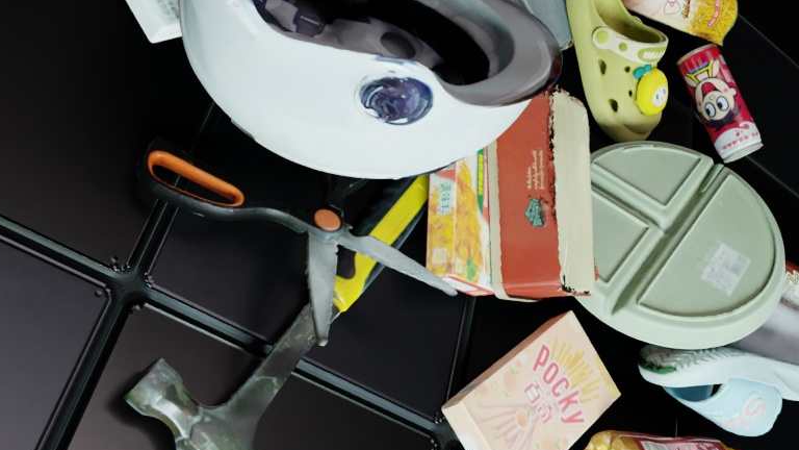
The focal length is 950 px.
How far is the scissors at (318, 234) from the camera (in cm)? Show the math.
Edges: (145, 156), (455, 292)
Physical span parallel to the image plane ≈ 23.4 cm
Span in pixels = √((455 − 145)² + (292 − 156)²) = 339 px
Depth = focal length × physical span ÷ span in pixels = 950 × 23.4 ÷ 339 = 65.6 cm
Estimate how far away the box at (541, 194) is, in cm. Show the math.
Edges: (538, 94), (546, 298)
Physical span parallel to the image plane ≈ 16.8 cm
Span in pixels = √((546 − 538)² + (298 − 94)²) = 204 px
Depth = focal length × physical span ÷ span in pixels = 950 × 16.8 ÷ 204 = 78.2 cm
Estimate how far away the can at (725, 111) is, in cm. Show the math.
Edges: (694, 49), (746, 156)
Physical span parallel to the image plane ≈ 14.0 cm
Span in pixels = √((746 − 694)² + (156 − 49)²) = 119 px
Depth = focal length × physical span ÷ span in pixels = 950 × 14.0 ÷ 119 = 111.8 cm
